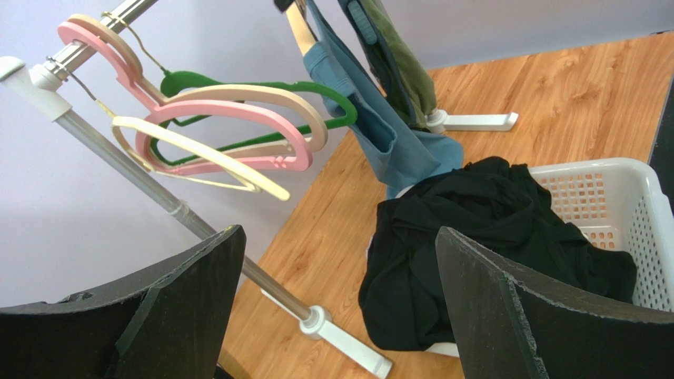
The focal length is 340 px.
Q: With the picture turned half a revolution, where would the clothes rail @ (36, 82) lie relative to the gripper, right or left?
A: Right.
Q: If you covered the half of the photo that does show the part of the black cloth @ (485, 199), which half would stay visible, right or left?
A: Left.
